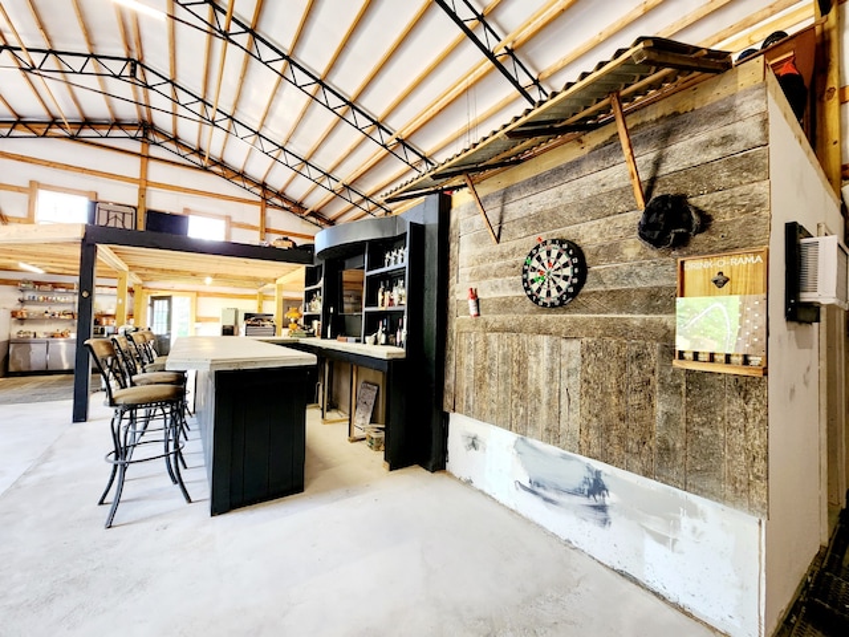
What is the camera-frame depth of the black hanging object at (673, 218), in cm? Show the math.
Edge pixels: (637, 224), (702, 223)
True size across the line of sight ≈ 29.9 cm
Size in pixels = √((702 − 637)² + (224 − 223)²) = 65 px
Focal length ≈ 360 px
Distance from the camera = focal length × true size / size in pixels = 360 × 29.9 / 65 = 165.6 cm
